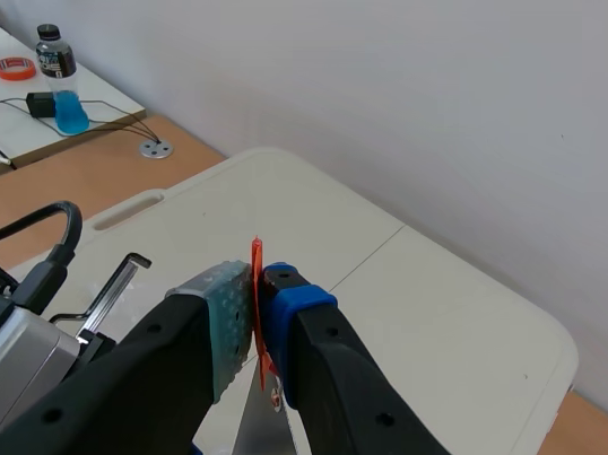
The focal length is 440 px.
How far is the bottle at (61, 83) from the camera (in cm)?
87.6
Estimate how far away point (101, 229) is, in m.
0.559
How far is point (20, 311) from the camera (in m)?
0.154
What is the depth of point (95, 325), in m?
0.238
